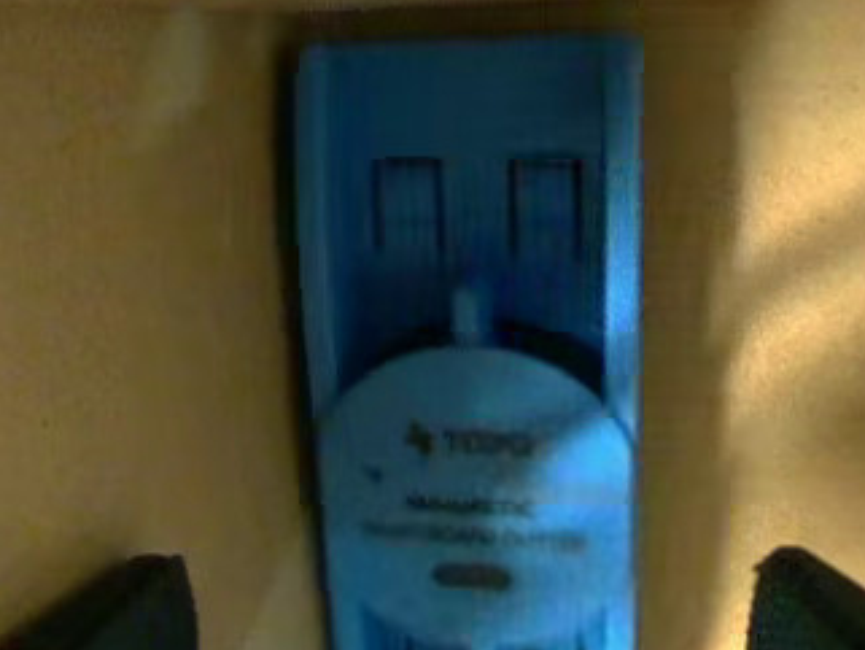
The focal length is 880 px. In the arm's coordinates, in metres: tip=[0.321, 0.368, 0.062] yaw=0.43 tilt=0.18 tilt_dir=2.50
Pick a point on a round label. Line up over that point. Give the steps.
Round label: at (467, 435)
Going straight down, the gripper lands at: (489, 439)
Offset right in the image ~ -0.004 m
Offset up in the image ~ 0.001 m
Image right, in the arm's axes = (cos(yaw), sin(yaw)) = (cos(0.43), sin(0.43)) = (0.909, 0.417)
Image up, in the arm's axes = (-sin(yaw), cos(yaw)) = (-0.417, 0.909)
Move = offset right * image right + offset up * image up = -0.004 * (0.909, 0.417) + 0.001 * (-0.417, 0.909) = (-0.004, -0.001) m
Goal = tip + move = (0.321, 0.368) + (-0.004, -0.001) = (0.317, 0.367) m
Length of the move = sqrt((-0.004)**2 + (-0.001)**2) = 0.004 m
Lined up to begin with (within 0.02 m)? 0.004 < 0.02, so yes
